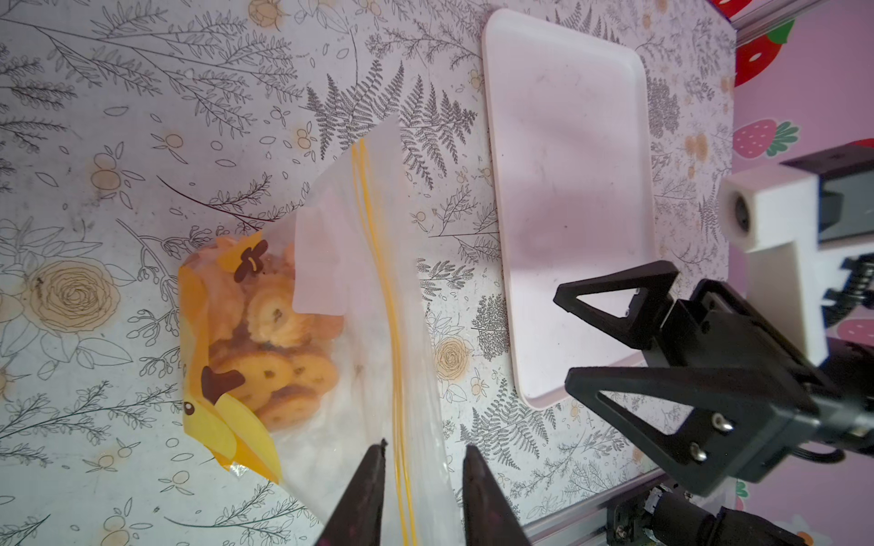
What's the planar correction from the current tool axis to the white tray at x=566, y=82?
Right 161 mm, up 123 mm
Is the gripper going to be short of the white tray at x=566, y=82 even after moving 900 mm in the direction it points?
No
